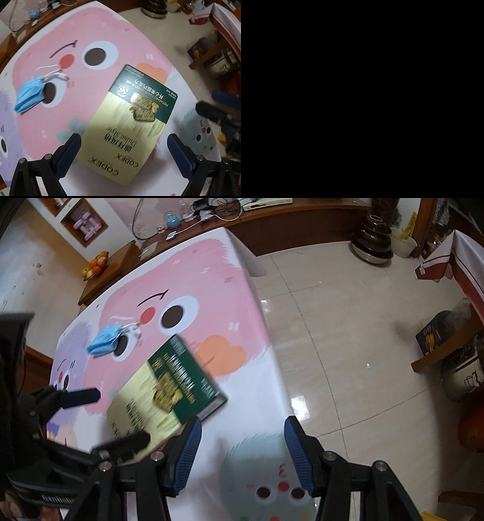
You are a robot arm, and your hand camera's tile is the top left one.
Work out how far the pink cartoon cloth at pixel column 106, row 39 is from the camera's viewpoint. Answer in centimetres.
19.7 cm.
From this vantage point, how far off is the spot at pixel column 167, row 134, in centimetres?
16.2 cm.
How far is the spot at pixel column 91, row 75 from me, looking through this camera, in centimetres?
17.9 cm.
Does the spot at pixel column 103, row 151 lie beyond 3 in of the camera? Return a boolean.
True
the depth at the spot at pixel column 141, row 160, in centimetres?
12.6 cm.
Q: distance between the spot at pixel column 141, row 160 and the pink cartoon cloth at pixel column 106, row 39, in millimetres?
225 mm.
